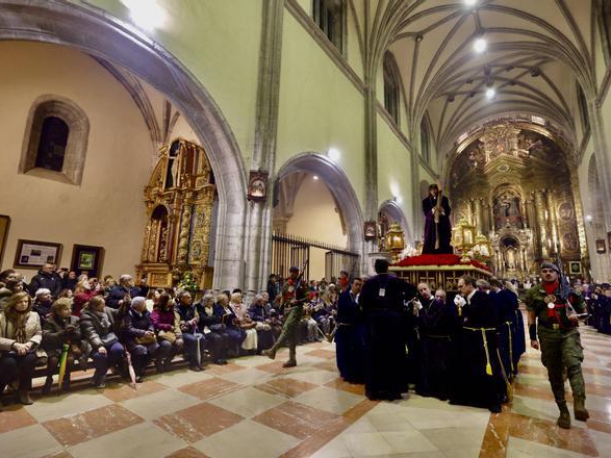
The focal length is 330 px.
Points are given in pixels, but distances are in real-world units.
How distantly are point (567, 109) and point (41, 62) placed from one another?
84.6 feet

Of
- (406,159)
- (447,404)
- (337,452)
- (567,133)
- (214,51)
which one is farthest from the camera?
(567,133)

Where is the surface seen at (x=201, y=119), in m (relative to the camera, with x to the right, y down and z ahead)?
(-2.21, -2.33, 7.06)

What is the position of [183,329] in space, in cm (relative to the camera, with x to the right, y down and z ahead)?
(-183, 151, 499)

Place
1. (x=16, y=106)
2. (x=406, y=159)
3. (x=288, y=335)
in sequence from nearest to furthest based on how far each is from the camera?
1. (x=288, y=335)
2. (x=16, y=106)
3. (x=406, y=159)

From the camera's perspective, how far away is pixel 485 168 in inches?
1063

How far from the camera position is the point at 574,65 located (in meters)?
14.9

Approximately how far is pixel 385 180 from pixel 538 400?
463 inches

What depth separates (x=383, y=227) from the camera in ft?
54.2

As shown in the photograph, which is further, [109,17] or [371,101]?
[371,101]

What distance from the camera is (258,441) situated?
2.60m

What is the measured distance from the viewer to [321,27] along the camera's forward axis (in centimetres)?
1169

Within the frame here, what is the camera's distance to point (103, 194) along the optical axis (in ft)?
36.9

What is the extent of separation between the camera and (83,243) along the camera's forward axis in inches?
415

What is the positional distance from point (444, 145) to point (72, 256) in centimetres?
2288

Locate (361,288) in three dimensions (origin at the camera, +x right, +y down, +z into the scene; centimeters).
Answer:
(71, 76, 425)

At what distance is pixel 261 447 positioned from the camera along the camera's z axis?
2511 mm

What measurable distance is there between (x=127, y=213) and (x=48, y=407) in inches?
389

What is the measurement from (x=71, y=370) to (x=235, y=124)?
5.53 m

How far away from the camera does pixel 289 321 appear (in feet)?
16.4

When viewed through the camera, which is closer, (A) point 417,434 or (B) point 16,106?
(A) point 417,434

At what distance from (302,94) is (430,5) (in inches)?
346

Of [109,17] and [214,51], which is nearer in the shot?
[109,17]
